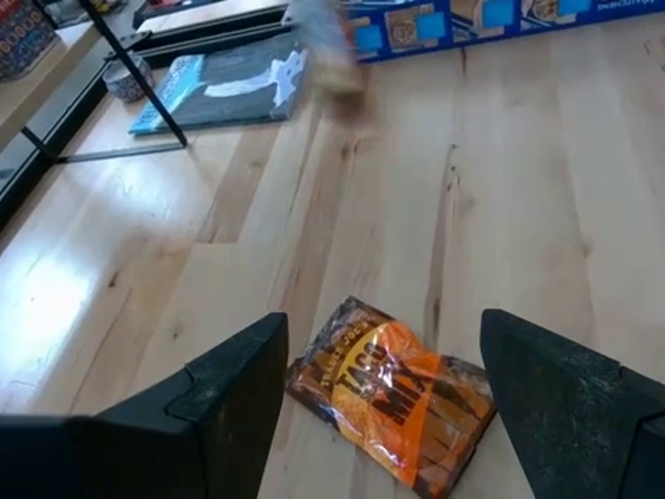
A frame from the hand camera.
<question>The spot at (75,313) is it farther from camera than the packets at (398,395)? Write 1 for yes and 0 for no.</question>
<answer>1</answer>
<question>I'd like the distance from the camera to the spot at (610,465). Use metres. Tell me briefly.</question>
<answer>0.061m or so.</answer>
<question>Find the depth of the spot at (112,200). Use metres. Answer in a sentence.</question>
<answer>That's 0.486m.</answer>
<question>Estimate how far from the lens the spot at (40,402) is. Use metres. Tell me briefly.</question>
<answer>Looks like 0.345m.</answer>
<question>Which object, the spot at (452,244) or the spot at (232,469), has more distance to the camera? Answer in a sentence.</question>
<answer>The spot at (452,244) is the farther one.</answer>
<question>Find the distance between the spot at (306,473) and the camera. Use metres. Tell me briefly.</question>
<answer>About 0.258m.</answer>
